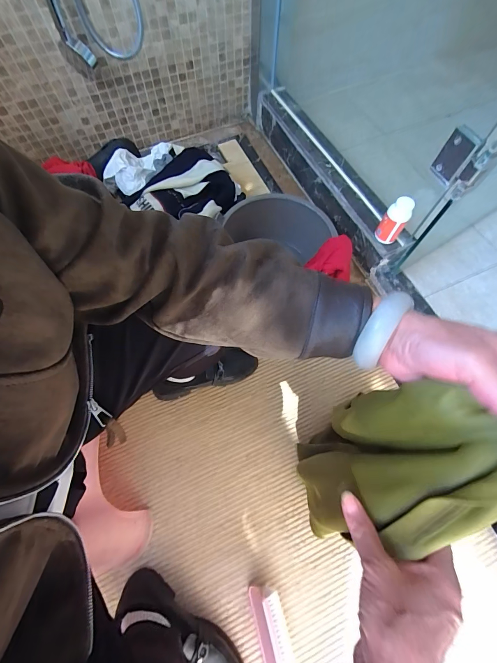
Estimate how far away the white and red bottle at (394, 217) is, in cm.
73.5
